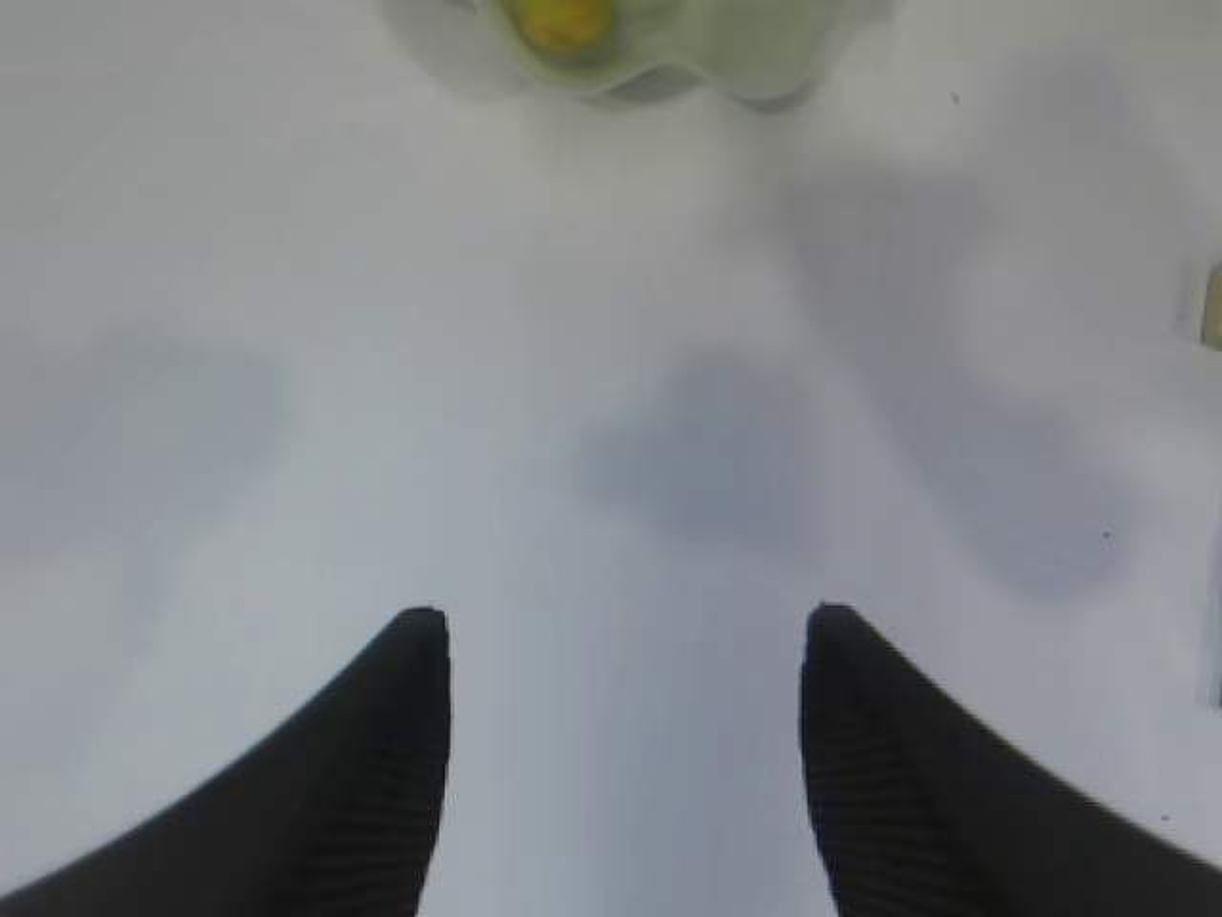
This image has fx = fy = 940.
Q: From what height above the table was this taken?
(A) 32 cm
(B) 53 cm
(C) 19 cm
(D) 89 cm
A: A
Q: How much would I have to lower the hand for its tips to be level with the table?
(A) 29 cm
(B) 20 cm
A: B
